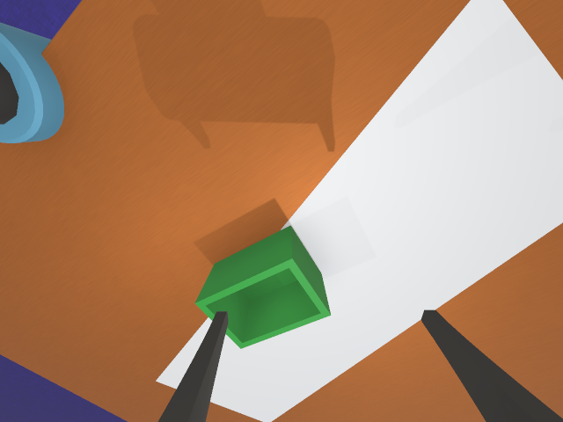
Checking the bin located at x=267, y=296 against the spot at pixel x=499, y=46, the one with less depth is the spot at pixel x=499, y=46.
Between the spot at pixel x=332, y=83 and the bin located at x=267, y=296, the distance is 233 millimetres.
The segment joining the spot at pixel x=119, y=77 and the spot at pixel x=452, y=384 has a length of 593 millimetres.
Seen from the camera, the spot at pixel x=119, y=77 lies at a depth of 171 millimetres.
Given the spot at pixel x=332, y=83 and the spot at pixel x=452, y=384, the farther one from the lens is the spot at pixel x=452, y=384.
